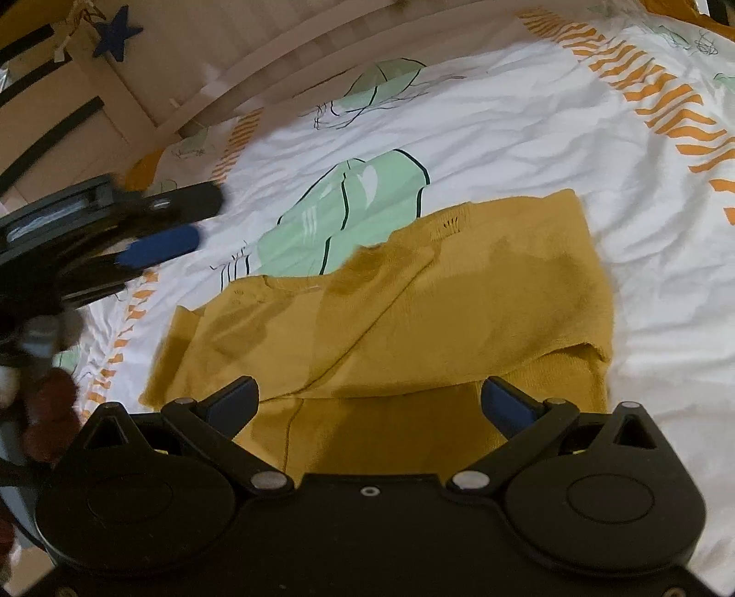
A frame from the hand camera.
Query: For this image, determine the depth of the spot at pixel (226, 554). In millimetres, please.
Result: 37 millimetres
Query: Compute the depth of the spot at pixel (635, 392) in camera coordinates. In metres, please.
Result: 0.13 metres
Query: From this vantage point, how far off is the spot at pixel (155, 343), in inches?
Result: 16 inches
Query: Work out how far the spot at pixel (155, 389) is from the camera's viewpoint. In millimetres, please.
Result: 321 millimetres
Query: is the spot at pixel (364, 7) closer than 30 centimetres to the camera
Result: no
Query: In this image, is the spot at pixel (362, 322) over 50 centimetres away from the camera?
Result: no
